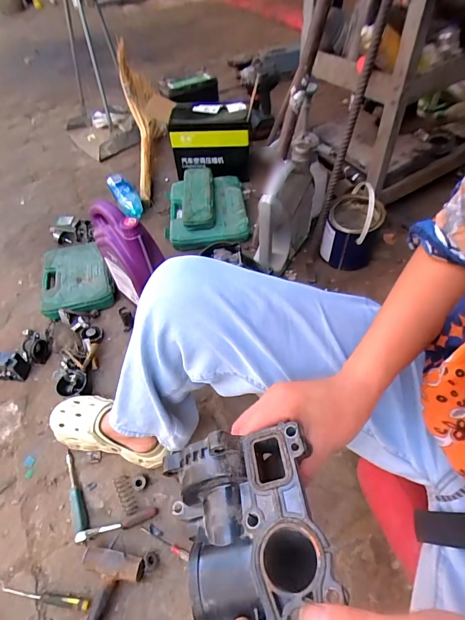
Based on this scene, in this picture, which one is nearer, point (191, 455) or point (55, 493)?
point (191, 455)

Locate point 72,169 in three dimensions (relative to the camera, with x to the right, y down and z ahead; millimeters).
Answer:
(-619, -545, 1390)

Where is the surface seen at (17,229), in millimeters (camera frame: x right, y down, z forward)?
(-715, -268, 1196)

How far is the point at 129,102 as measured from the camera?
1385 mm

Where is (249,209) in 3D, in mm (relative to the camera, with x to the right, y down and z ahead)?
(61, -356, 1271)

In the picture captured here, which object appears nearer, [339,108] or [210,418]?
[210,418]

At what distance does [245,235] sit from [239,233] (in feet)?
0.062

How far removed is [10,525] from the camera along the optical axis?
667mm

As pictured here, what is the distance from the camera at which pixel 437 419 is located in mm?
344

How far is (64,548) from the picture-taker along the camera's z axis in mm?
642

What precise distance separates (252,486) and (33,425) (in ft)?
2.311

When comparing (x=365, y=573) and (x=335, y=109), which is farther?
(x=335, y=109)

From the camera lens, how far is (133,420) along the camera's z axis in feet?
2.088

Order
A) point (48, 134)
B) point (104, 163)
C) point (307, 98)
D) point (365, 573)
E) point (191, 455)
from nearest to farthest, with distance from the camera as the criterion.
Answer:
point (191, 455)
point (365, 573)
point (307, 98)
point (104, 163)
point (48, 134)

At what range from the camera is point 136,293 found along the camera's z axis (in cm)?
88.3

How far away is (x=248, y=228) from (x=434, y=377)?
83.7 cm

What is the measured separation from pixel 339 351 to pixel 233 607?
0.255 meters

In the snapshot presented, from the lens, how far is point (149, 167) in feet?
4.209

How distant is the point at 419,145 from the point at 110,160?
106.7cm

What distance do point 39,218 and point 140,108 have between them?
0.576 meters

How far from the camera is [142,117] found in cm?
138.9

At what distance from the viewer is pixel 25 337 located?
0.930 metres

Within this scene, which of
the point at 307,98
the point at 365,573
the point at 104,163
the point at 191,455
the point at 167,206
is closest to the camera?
the point at 191,455
